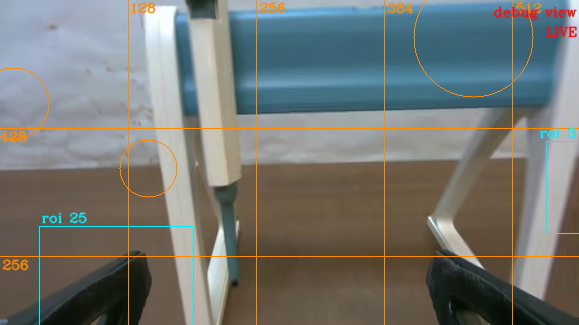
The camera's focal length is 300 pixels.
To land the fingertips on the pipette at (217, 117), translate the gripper 4.8 centimeters to the left, 0.9 centimeters up and 10.9 centimeters forward.
